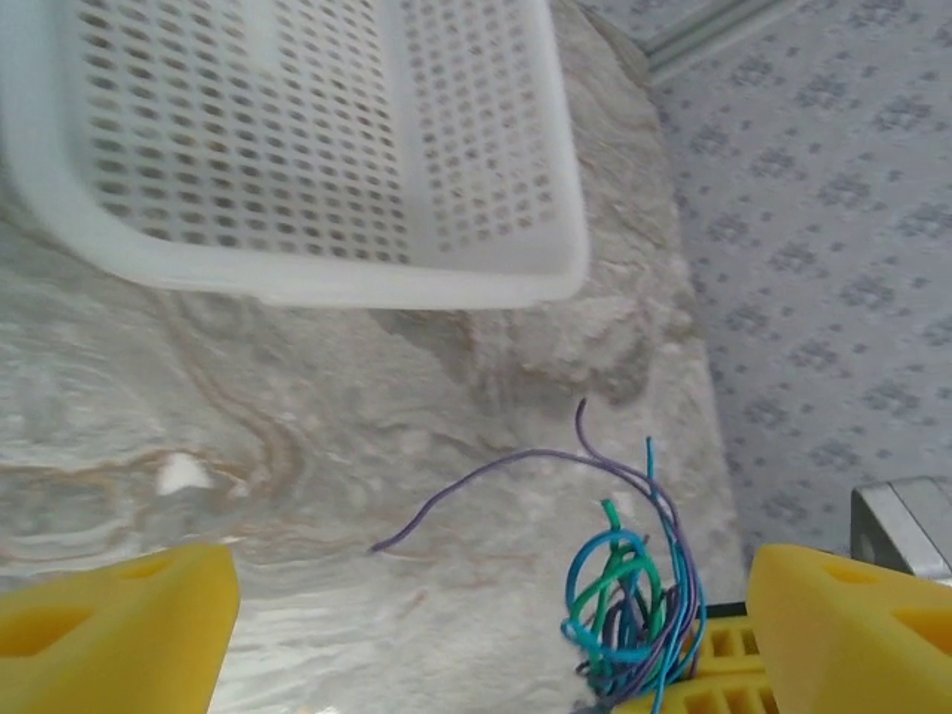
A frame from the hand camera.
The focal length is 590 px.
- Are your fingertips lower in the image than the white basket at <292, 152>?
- yes
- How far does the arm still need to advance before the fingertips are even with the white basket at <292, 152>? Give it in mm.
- 262 mm
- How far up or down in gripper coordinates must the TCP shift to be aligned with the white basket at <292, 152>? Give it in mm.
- up by 36 mm
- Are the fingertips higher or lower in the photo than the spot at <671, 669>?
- higher
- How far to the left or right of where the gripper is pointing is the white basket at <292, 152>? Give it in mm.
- left by 108 mm
